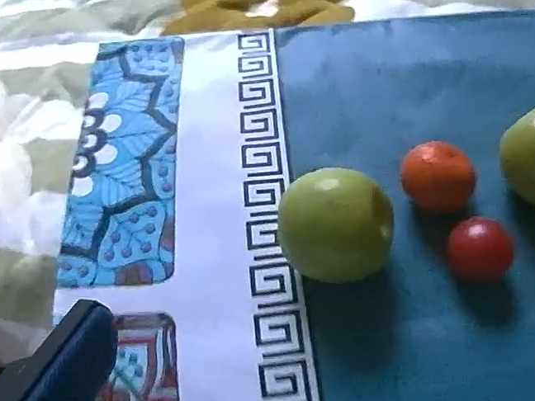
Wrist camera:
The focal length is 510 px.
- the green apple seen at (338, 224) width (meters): 0.048
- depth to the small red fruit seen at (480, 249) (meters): 0.222
